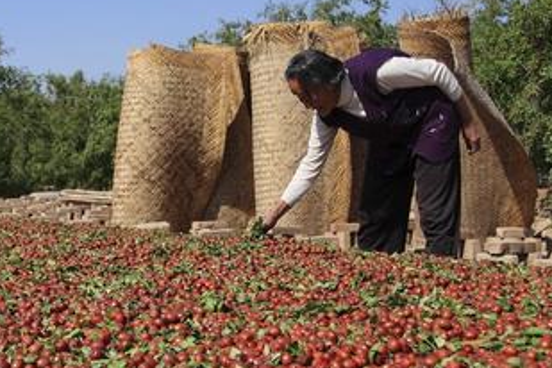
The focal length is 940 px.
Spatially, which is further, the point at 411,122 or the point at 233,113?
the point at 233,113

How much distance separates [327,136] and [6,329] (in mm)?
2852

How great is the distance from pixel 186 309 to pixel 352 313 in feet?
2.65

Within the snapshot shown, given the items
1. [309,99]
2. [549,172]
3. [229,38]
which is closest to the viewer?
[309,99]

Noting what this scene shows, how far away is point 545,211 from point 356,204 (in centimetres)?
680

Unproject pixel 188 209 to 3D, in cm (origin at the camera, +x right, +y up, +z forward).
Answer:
(-96, -28, 1031)

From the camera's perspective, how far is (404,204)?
667 centimetres

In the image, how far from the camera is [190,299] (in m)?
4.88

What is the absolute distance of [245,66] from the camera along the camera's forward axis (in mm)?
10459

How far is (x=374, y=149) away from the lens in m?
6.40

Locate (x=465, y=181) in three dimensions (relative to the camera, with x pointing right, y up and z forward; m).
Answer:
(1.76, 0.03, 9.12)

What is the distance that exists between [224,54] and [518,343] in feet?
23.8

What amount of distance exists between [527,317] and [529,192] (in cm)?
548

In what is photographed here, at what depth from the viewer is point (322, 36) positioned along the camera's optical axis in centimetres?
945

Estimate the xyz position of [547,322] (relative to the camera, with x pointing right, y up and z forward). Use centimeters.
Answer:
(108, -55, 396)

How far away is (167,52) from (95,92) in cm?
1794

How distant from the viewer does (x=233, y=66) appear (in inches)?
406

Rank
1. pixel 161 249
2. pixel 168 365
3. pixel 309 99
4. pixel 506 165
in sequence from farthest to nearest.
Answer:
pixel 506 165, pixel 161 249, pixel 309 99, pixel 168 365

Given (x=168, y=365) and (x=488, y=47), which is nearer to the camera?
(x=168, y=365)

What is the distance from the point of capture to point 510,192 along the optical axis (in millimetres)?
9306

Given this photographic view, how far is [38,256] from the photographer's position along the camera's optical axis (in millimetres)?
6871

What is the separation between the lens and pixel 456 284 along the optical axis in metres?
5.06

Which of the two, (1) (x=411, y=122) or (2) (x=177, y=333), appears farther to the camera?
(1) (x=411, y=122)
